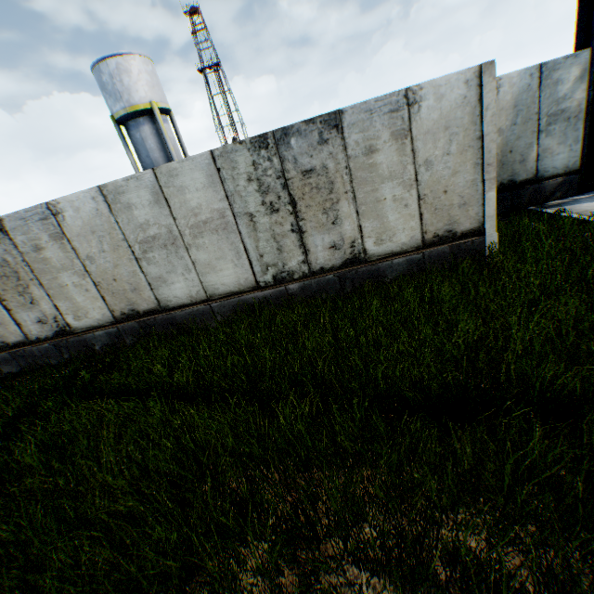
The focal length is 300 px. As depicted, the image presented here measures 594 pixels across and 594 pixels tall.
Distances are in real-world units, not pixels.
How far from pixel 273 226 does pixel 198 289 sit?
2276 millimetres

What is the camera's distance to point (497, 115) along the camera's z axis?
808 centimetres

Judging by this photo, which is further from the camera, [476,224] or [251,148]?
[476,224]

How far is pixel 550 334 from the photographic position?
142 inches

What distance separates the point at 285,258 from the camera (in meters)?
6.47

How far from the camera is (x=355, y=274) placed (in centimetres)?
653

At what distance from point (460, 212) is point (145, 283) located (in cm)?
696

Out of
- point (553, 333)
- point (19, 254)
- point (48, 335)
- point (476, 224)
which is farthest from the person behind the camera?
point (48, 335)

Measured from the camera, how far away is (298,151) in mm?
5613

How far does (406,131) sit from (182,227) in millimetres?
4769

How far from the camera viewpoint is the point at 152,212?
614 cm

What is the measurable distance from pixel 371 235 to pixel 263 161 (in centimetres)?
262

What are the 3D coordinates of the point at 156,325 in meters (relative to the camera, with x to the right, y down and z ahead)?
(-3.41, 0.69, 7.20)

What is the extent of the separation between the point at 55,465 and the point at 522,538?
5084mm

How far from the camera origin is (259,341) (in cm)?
564

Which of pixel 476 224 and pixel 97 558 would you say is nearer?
pixel 97 558

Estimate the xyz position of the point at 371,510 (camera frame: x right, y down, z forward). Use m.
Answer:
(0.68, 1.95, 2.72)

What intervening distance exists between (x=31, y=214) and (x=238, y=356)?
17.8ft

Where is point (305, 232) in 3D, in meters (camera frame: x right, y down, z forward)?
(0.18, -1.35, 6.23)

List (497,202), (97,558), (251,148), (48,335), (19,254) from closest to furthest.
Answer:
(97,558)
(251,148)
(19,254)
(48,335)
(497,202)

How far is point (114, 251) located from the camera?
6.51 m

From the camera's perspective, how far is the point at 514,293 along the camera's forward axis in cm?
461

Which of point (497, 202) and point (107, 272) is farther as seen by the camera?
point (497, 202)
